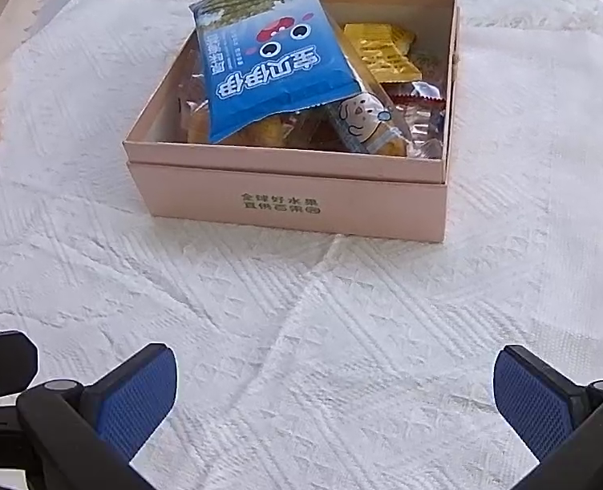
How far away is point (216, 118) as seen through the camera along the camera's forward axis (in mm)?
346

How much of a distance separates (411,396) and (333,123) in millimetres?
167

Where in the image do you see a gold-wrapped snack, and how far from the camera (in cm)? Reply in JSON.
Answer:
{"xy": [378, 47], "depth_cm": 41.2}

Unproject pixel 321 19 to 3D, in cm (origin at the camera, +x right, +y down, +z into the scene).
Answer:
(1.2, -14.2, 35.9)

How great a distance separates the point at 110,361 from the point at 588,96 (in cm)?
39.3

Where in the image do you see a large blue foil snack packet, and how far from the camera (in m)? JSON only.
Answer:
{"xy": [281, 71], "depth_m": 0.346}

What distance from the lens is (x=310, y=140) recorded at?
361 millimetres

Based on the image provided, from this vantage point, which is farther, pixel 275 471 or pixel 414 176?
pixel 414 176

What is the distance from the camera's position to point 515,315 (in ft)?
1.046

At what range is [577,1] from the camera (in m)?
0.507

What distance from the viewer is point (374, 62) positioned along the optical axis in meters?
0.402

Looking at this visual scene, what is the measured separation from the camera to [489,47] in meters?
0.471

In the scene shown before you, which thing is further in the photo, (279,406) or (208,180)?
(208,180)

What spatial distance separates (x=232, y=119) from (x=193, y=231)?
0.283 ft

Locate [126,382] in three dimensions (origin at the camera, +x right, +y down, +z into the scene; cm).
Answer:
(-3.3, 2.6, 10.9)

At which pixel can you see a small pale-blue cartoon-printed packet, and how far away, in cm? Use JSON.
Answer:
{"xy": [365, 123], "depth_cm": 34.3}

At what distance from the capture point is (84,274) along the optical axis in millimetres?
382

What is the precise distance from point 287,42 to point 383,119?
79mm

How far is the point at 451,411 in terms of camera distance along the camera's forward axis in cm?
29.1

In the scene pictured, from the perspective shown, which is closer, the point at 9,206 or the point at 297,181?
the point at 297,181
